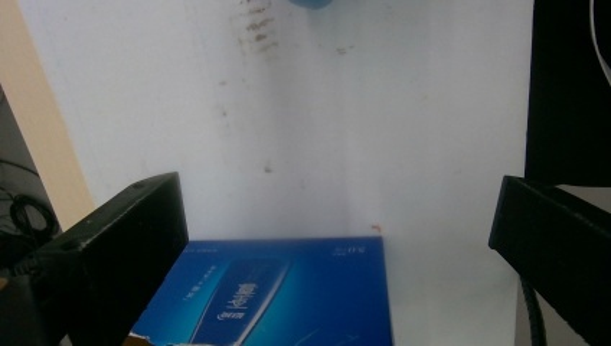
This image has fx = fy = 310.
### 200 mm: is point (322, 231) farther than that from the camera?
Yes.

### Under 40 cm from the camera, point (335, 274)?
Yes.

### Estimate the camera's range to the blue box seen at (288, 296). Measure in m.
Estimated at 0.267 m.

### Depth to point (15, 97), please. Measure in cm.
Maybe 40.0 cm.

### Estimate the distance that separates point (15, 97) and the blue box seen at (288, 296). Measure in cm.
Approximately 43.4 cm.

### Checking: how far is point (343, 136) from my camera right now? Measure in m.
Somewhere near 0.322 m.

